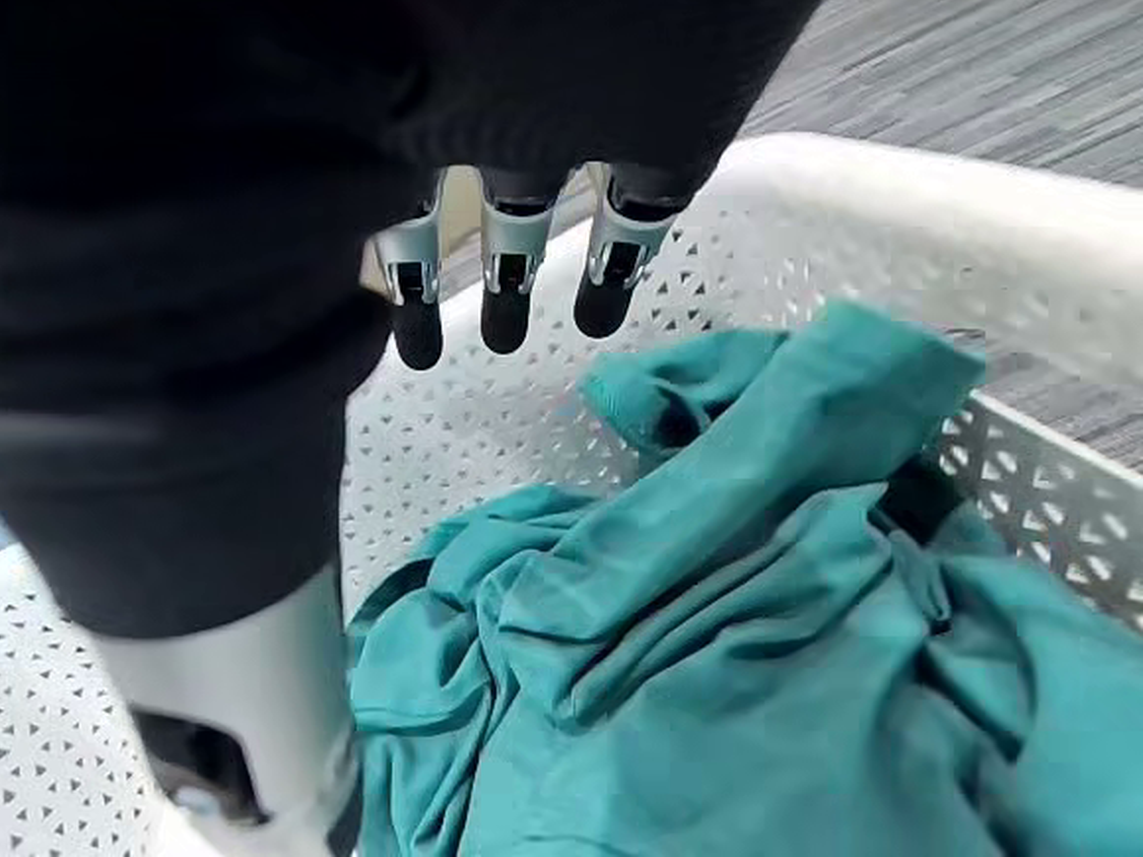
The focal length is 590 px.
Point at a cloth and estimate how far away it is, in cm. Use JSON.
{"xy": [724, 659], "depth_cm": 16.6}
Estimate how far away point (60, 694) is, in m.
0.25
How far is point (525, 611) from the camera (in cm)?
19.3
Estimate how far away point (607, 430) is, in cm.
26.4
